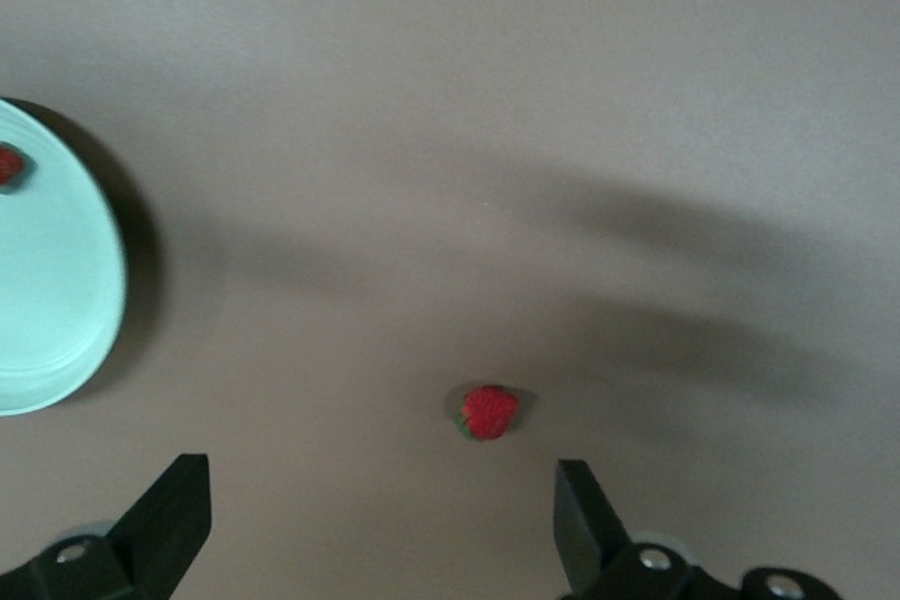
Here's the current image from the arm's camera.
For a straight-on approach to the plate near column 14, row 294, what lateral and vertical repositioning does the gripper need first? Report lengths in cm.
left 24.4 cm, up 2.9 cm
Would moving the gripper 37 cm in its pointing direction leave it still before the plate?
no
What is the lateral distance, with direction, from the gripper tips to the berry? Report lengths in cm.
right 5.0 cm
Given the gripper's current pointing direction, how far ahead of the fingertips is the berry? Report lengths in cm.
~17.4 cm
